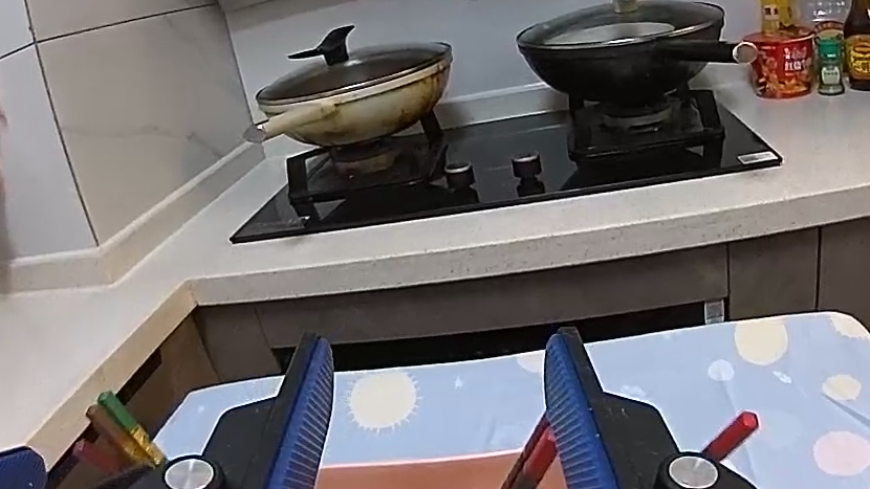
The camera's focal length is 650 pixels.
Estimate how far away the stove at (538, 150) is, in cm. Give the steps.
Real size ≈ 70.8 cm
Edges: (286, 185), (742, 123)
Size in the image = sqrt((742 - 286)^2 + (185 - 123)^2) = 460 px
Distance = focal length * real size / size in the image = 650 * 70.8 / 460 = 100.0 cm
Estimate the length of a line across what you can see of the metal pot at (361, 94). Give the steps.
Real size ≈ 25.9 cm
Edges: (276, 81), (440, 96)
Size in the image = sqrt((440 - 276)^2 + (96 - 81)^2) = 165 px
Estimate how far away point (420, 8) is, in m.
1.222
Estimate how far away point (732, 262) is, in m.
0.700
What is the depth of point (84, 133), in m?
0.826
